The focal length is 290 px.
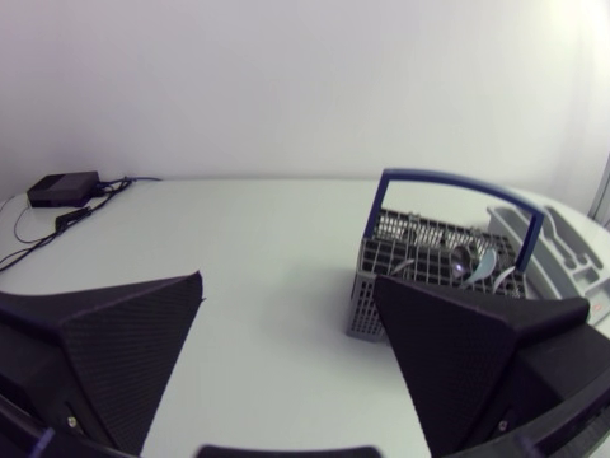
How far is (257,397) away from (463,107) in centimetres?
80.6

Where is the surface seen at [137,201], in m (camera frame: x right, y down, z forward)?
(-0.416, -0.063, 0.631)

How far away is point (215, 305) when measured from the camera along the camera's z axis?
0.40 metres

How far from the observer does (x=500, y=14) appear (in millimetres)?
485

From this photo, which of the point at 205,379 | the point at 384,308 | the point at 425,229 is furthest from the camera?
the point at 425,229

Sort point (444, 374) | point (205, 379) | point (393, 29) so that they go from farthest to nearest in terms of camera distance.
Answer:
point (393, 29)
point (205, 379)
point (444, 374)

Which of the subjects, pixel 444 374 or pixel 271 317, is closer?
pixel 444 374

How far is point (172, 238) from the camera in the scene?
0.52m

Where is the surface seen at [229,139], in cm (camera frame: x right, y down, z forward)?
(-18.9, -22.4, 67.9)

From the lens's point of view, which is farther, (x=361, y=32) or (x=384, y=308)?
(x=361, y=32)

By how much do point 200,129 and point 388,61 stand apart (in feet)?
1.62

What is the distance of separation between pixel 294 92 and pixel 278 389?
60.2 centimetres

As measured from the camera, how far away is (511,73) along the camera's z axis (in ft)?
1.93

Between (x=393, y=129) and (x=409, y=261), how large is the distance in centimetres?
48.9

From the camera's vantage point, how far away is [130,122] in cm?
62.0

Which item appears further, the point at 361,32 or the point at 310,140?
the point at 310,140

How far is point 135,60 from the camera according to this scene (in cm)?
52.6

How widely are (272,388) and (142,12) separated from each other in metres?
0.79

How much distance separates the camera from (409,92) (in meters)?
0.63

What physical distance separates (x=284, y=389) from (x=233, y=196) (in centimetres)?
47.3

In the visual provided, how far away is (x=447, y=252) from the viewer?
0.33 m

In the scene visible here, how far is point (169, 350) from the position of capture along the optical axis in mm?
75

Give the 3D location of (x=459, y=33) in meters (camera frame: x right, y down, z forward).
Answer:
(0.408, -0.485, 0.533)
